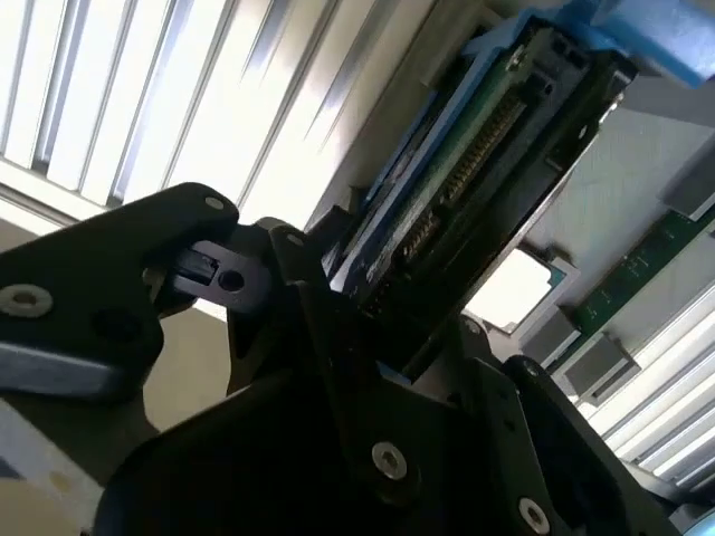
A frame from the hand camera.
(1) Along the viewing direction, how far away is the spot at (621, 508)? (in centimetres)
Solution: The camera is separated from the spot at (621, 508) by 7.9 centimetres.
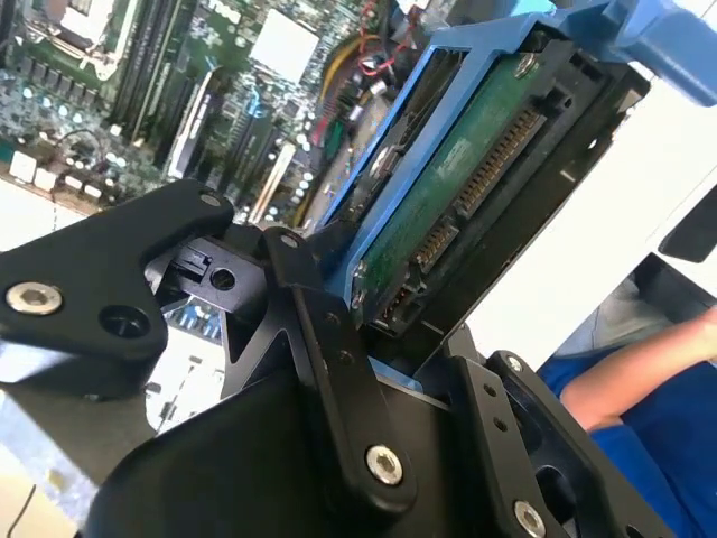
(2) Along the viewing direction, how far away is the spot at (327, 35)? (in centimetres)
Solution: The camera is separated from the spot at (327, 35) by 37.0 centimetres.
